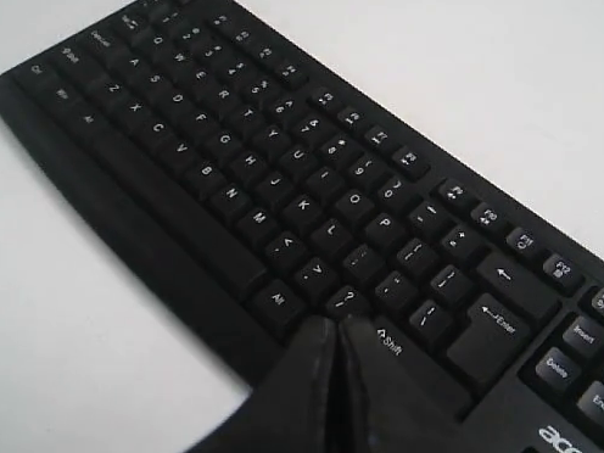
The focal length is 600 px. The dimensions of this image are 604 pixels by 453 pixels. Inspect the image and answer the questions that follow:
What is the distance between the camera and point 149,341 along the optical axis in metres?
0.26

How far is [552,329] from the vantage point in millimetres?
240

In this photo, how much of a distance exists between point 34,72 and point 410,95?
204 millimetres

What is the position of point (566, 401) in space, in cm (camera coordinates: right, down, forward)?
(10.0, 6.6, 22.4)

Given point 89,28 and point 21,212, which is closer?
point 21,212

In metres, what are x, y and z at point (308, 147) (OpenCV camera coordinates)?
(0.003, -0.039, 0.295)

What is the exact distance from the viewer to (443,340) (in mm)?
238

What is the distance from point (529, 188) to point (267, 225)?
0.14m

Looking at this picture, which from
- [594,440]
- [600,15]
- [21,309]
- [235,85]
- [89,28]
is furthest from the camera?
[600,15]

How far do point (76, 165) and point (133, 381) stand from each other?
0.11 metres

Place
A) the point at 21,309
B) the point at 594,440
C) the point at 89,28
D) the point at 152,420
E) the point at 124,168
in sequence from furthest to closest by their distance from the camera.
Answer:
the point at 89,28
the point at 124,168
the point at 21,309
the point at 152,420
the point at 594,440

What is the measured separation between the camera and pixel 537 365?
23.2 cm

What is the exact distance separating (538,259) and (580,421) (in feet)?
0.22

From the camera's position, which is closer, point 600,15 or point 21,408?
point 21,408

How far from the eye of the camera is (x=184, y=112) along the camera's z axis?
12.12 inches

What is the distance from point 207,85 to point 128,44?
57mm

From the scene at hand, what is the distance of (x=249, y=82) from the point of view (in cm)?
32.0

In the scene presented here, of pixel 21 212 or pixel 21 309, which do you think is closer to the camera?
pixel 21 309

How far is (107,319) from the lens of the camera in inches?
10.50

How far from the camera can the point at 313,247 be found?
26.4cm

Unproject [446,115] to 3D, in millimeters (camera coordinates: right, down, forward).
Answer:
(81, -63, 334)

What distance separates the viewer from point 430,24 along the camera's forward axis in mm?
377

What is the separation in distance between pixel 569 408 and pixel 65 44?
0.31 metres
